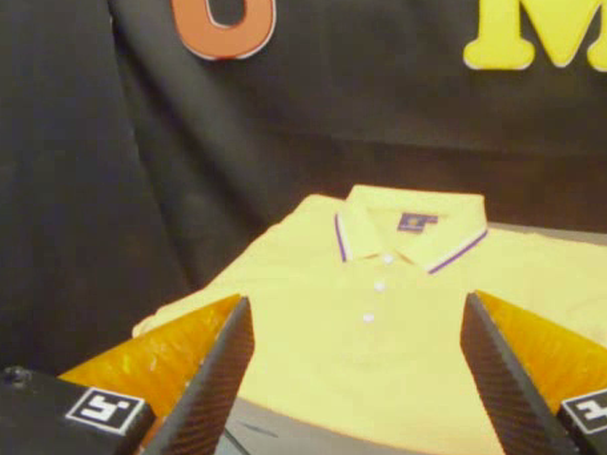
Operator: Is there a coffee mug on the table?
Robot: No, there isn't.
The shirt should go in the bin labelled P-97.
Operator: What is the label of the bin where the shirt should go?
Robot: The shirt should go in the bin labelled P-97.
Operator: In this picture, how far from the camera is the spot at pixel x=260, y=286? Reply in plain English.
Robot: Looks like 384 millimetres.
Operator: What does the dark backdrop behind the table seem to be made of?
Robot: Black fabric.
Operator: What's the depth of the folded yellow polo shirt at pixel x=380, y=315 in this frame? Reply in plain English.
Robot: Somewhere near 338 millimetres.
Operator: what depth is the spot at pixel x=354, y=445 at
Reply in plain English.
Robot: Roughly 257 millimetres from the viewpoint.
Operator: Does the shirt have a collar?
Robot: Yes, it does.
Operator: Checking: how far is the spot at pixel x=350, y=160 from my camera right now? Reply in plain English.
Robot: The spot at pixel x=350, y=160 sits about 846 millimetres away.
